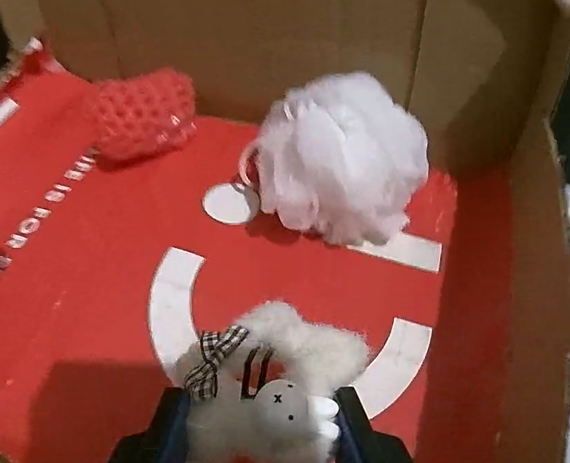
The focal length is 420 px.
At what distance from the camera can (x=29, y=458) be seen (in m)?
0.135

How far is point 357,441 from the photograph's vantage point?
85 millimetres

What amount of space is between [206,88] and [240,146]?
0.053 meters

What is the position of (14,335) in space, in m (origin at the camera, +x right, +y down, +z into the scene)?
(-0.140, 0.050, 0.183)

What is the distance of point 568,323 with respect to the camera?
4.30 inches

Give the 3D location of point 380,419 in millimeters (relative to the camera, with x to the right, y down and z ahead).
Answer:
(41, 77, 162)

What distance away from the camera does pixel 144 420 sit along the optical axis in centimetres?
15.8

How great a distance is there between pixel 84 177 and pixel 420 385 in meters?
0.240

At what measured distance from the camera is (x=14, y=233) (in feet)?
0.759

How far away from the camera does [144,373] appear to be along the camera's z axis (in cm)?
17.3

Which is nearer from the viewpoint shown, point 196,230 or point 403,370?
point 403,370

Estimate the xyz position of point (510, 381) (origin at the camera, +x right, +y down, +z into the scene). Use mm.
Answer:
(88, 54, 140)

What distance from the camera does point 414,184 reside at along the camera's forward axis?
0.677 ft

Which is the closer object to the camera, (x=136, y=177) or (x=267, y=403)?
(x=267, y=403)

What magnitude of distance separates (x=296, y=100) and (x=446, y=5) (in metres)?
0.099

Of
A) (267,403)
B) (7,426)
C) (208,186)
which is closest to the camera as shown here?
(267,403)

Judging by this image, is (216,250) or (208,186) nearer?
(216,250)

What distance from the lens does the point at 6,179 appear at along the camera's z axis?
0.825 ft

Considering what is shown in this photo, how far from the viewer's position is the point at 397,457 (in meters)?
0.080

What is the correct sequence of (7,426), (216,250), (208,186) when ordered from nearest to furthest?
1. (7,426)
2. (216,250)
3. (208,186)

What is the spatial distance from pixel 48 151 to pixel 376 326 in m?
0.259

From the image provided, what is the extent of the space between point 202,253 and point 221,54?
136 mm

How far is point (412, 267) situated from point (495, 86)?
0.116 metres
